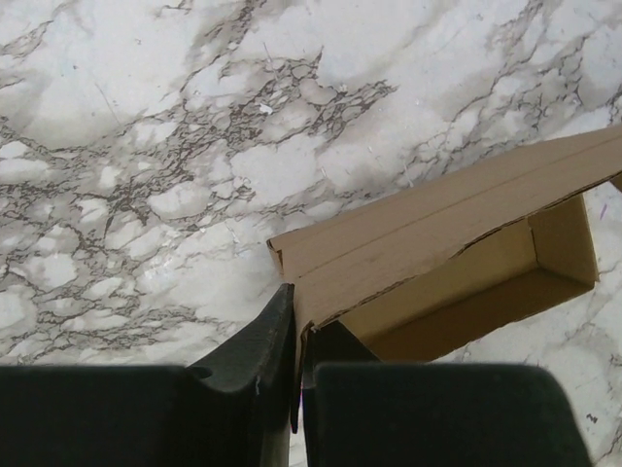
[request] The spot at (505,301) is how far from the spot at (463,156)?
A) 0.053 m
B) 0.105 m
C) 0.422 m
D) 0.211 m
[reply] B
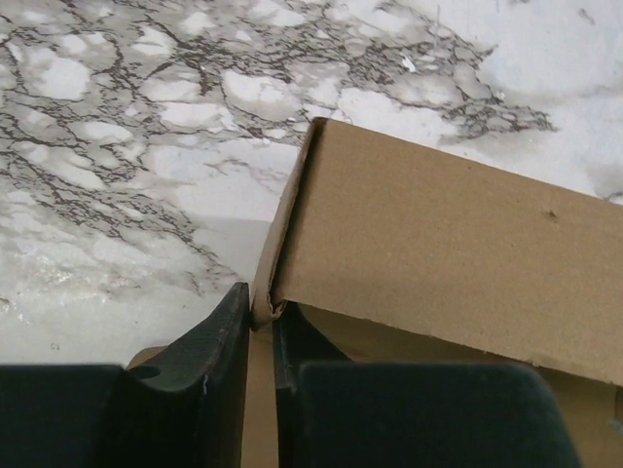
[request] The spot at (553,88) is how far from the spot at (393,159)?
A) 0.200 m
B) 0.321 m
C) 0.124 m
D) 0.077 m
[reply] A
